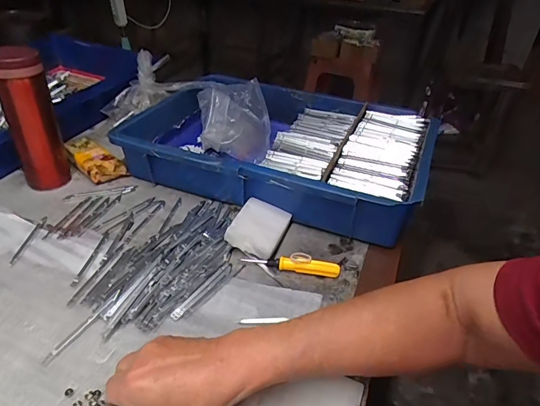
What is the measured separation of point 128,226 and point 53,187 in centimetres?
14.8

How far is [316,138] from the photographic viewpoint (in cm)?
60.6

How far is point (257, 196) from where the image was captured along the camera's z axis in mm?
517

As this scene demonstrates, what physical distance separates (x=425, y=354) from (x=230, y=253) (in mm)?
243

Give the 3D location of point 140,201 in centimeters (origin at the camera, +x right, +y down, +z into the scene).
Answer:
(-18.2, -0.2, 55.8)

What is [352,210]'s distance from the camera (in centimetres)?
45.8

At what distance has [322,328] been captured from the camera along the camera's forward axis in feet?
1.004

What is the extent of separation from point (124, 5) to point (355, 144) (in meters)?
1.571

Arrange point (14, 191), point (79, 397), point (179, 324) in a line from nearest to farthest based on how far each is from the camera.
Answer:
point (79, 397) → point (179, 324) → point (14, 191)

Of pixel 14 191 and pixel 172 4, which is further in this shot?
pixel 172 4

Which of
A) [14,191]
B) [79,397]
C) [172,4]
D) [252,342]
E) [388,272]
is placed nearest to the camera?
[252,342]

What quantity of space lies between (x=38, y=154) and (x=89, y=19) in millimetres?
1645

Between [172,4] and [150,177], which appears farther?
[172,4]

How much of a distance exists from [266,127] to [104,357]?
432 mm

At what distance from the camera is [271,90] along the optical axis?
67.9 cm

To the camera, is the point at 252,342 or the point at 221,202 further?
the point at 221,202

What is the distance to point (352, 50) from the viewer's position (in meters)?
1.490

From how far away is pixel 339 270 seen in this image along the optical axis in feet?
1.475

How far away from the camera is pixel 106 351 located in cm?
36.8

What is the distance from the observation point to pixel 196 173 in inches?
20.78

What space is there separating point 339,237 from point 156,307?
0.770 ft

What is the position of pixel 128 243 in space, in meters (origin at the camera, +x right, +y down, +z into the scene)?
(-0.172, 0.050, 0.485)

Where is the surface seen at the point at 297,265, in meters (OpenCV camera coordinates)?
(0.032, 0.070, 0.451)
